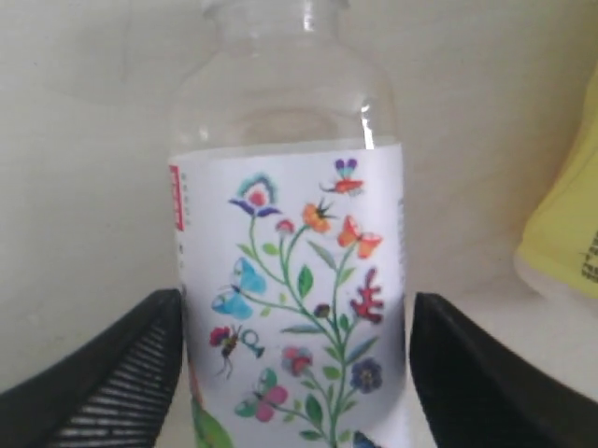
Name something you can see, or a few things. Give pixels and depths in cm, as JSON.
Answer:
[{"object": "floral bottle", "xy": [290, 281], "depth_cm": 10.9}]

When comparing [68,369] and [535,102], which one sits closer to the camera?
[68,369]

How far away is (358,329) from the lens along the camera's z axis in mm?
113

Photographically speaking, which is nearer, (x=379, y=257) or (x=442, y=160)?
(x=379, y=257)

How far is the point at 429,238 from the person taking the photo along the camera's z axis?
0.586 feet

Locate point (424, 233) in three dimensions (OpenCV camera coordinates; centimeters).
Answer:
(4.9, 1.2, 17.8)

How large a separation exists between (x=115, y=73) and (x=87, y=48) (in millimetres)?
12

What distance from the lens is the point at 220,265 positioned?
4.37 inches

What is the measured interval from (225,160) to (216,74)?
0.235 feet

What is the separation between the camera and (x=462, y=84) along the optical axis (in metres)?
0.172

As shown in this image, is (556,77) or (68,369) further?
(556,77)

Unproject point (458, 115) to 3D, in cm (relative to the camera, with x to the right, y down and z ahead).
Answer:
(6.0, -3.3, 17.3)

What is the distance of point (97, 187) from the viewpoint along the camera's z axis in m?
0.170

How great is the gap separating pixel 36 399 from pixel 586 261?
0.130m

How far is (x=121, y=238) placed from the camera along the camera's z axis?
17.3cm

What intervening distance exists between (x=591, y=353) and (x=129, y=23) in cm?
21.5

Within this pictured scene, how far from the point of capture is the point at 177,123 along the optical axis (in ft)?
0.555

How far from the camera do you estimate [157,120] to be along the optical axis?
168mm
